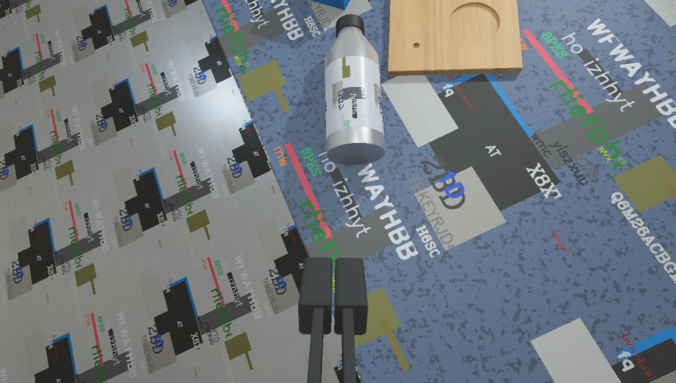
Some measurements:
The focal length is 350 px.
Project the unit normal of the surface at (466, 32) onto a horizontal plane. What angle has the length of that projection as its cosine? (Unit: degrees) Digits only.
90
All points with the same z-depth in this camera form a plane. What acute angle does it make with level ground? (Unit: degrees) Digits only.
18
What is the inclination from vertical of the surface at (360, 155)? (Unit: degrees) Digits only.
0
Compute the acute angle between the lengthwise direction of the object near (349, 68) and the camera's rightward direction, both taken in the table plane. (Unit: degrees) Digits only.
88
